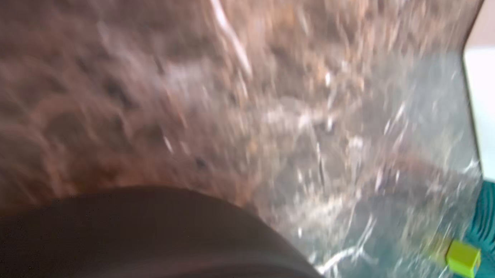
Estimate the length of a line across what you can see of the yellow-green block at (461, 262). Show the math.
Real size ≈ 4.2 cm
Edge pixels: (456, 273), (469, 245)
Size in the image = √((469 − 456)² + (273 − 245)²) = 31 px
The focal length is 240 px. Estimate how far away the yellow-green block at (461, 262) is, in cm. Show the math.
Depth = focal length × real size / size in the image = 240 × 4.2 / 31 = 32.5 cm
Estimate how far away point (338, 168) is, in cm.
12.9
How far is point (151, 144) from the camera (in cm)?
6.9
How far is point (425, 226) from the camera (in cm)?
24.9
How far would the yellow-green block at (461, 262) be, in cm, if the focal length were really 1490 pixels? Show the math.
Depth = focal length × real size / size in the image = 1490 × 4.2 / 31 = 201.9 cm
